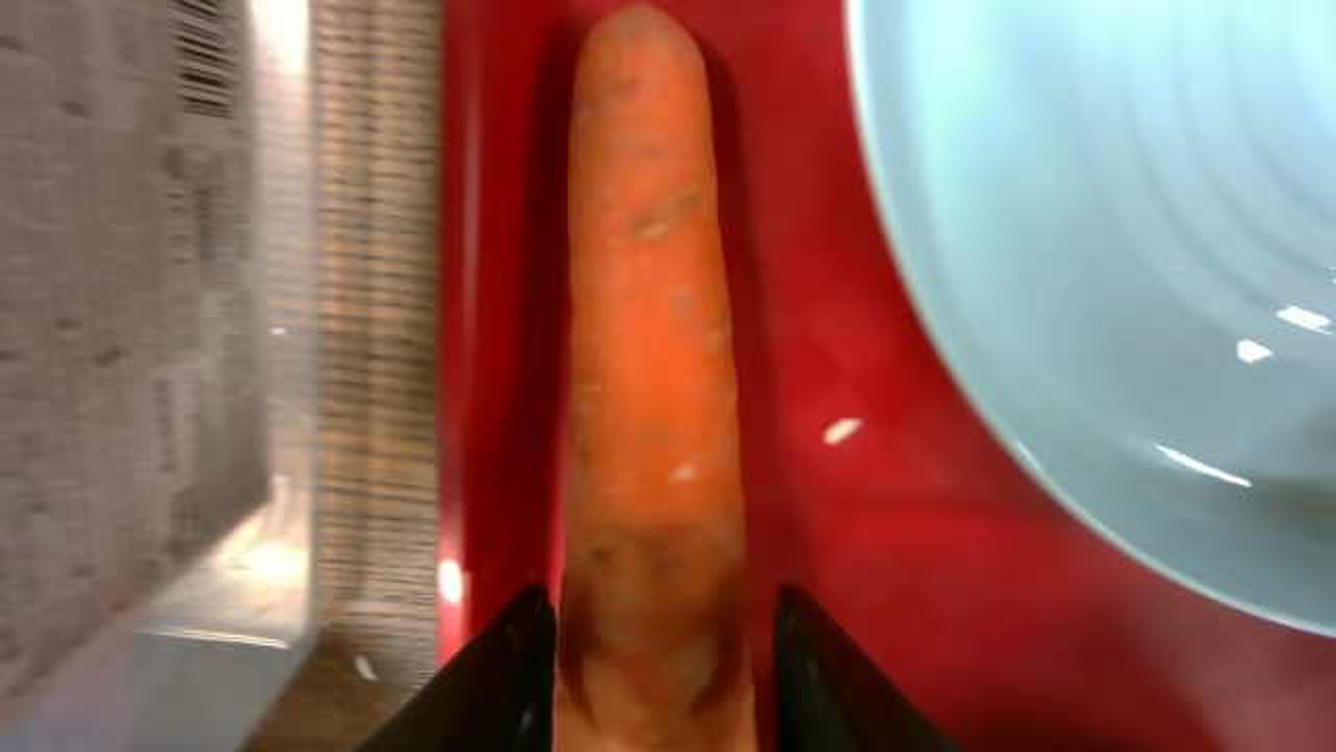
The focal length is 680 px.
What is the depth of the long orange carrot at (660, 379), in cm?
8.4
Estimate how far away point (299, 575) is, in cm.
12.4
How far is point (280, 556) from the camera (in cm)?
12.3
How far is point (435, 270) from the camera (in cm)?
11.1
